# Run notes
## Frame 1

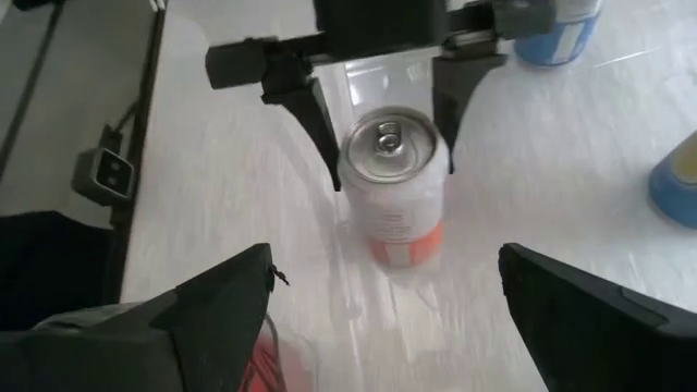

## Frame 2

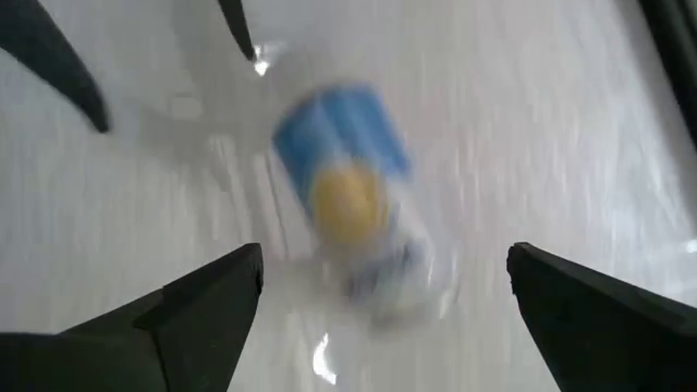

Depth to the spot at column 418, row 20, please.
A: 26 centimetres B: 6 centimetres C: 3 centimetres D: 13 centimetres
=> A
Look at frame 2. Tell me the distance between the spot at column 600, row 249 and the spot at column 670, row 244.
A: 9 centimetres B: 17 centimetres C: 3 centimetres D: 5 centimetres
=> D
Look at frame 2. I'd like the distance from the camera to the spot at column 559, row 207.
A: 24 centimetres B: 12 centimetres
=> A
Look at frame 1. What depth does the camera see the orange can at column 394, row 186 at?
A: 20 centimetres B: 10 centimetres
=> A
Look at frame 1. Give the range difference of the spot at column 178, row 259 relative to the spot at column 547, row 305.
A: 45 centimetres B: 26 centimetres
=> B
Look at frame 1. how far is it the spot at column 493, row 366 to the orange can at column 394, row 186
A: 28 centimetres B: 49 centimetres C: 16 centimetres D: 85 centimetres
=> C
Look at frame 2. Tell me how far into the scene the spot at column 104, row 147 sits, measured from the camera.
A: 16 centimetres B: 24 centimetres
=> B
